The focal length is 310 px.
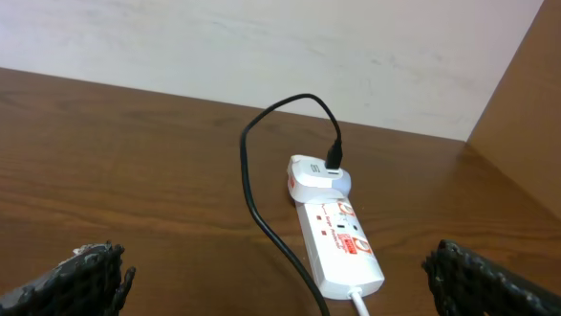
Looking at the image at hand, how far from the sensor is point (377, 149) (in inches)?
22.18

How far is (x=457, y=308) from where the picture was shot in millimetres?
83

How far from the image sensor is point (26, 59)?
0.52m

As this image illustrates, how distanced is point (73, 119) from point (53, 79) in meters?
0.17

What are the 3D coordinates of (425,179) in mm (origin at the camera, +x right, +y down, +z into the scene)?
(233, 34, 504)

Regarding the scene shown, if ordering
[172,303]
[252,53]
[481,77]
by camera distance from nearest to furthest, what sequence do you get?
[172,303] → [252,53] → [481,77]

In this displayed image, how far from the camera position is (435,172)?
53.1cm

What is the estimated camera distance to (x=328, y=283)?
0.27 m

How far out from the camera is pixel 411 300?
29.5cm

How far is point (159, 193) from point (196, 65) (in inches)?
11.83

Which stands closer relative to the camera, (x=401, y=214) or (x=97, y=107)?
(x=401, y=214)

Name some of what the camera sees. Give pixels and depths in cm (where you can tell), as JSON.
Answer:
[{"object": "white adapter", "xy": [315, 176], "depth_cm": 35.2}, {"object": "white lead", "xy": [363, 313], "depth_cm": 24.7}, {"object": "socket", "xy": [338, 242], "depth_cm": 29.9}, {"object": "black cable", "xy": [249, 201]}]

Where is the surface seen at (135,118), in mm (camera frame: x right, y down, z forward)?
(-231, -63, 484)

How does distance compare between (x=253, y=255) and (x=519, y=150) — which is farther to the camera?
(x=519, y=150)

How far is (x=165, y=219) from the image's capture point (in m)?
0.31

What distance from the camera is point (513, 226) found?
1.437 feet

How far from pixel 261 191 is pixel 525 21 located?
0.58 m

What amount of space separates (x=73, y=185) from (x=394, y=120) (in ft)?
1.92
